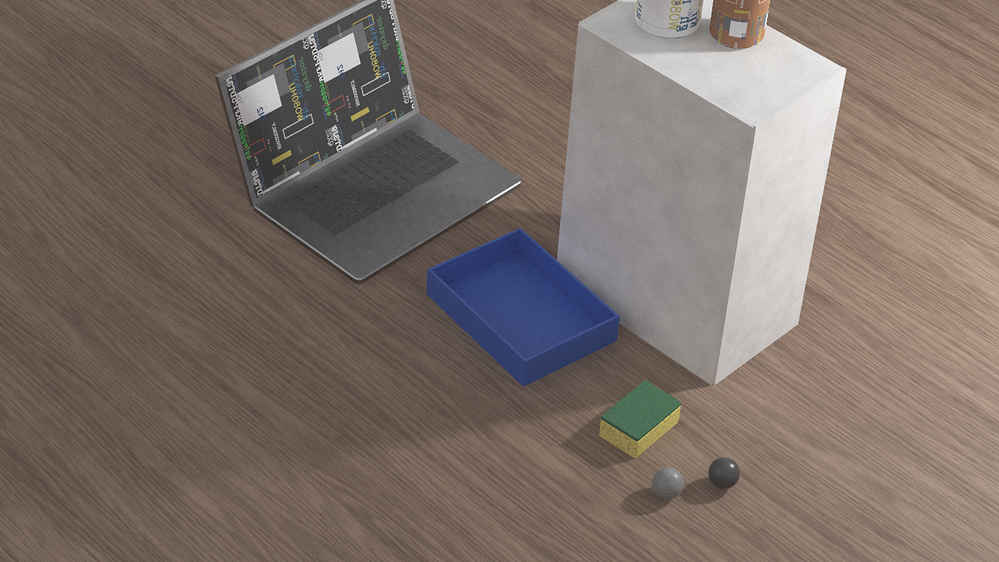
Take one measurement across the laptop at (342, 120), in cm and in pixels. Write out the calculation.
Physical span ≈ 37.7 cm
Opposite edges: (290, 36), (420, 247)
Apparent span = sqrt((420 - 290)^2 + (247 - 36)^2) = 248 px
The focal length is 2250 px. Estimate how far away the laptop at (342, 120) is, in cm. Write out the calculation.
Distance from the camera = focal length * physical span / apparent span = 2250 * 37.7 / 248 = 342.0 cm
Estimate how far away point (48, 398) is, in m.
3.094
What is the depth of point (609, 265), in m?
3.224
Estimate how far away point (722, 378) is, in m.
3.191
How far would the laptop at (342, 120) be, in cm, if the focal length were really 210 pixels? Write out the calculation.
Distance from the camera = focal length * physical span / apparent span = 210 * 37.7 / 248 = 31.9 cm
